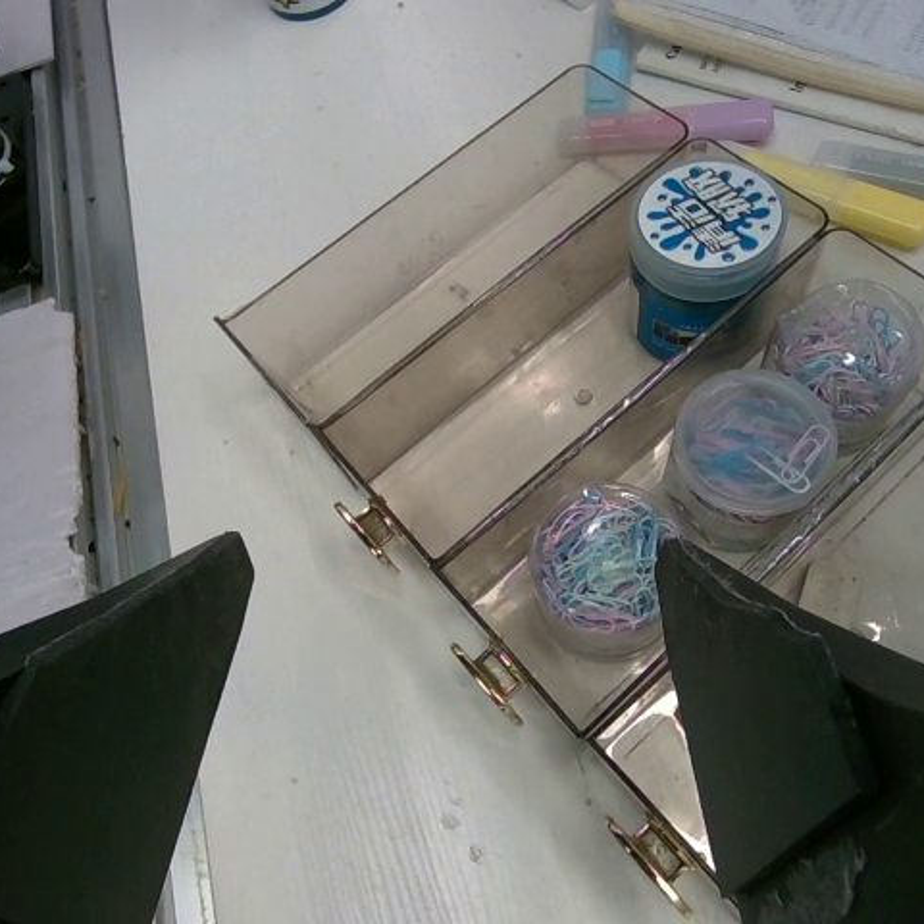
Question: Measuring in pixels up from the bottom edge of the photo, is the blue highlighter at column 613, row 43 at a lesser height than the blue-lidded jar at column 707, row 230? Return JSON.
Answer: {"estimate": "no"}

Question: Working up from the photo's lower edge, would the blue highlighter at column 613, row 43 be met sooner than the blue-lidded jar? Return JSON.
Answer: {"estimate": "no"}

Question: If the camera pans left, will the blue-lidded jar drift toward the middle of the frame? Return JSON.
Answer: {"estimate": "no"}

Question: To bring the camera into contact with one of the blue-lidded jar or the blue highlighter at column 613, row 43, which needs less travel? Return JSON.
Answer: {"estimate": "the blue-lidded jar"}

Question: In a depth map where nearer surfaces are rendered brighter, which of the blue highlighter at column 613, row 43 or the blue-lidded jar would appear darker? Return JSON.
Answer: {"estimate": "the blue highlighter"}

